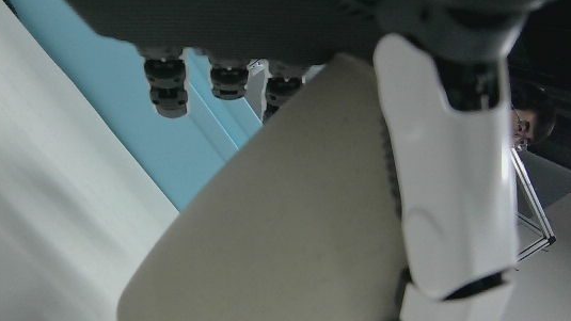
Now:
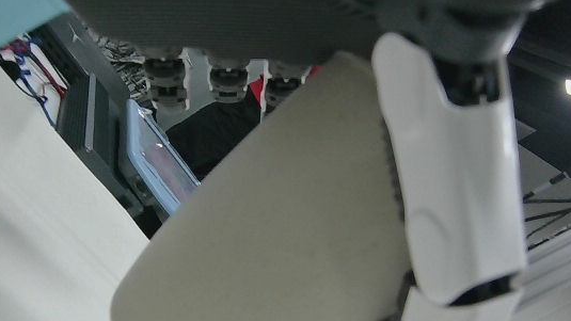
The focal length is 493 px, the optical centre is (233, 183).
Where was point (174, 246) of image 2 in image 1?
moved
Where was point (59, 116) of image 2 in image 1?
hidden
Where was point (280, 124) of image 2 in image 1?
moved
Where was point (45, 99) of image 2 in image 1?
hidden
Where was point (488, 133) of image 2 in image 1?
moved
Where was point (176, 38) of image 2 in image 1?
on the gripper
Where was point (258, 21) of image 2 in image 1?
on the gripper
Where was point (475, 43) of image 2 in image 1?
on the gripper
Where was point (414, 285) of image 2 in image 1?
on the gripper
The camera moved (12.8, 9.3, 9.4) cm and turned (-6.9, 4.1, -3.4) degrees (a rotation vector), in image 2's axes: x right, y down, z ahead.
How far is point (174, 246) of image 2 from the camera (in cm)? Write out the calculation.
In image 1: it moved, so can't triangulate
Depth ≈ 12.7 cm
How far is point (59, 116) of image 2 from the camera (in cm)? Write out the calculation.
In image 1: hidden, so can't triangulate
Depth ≈ 69.4 cm
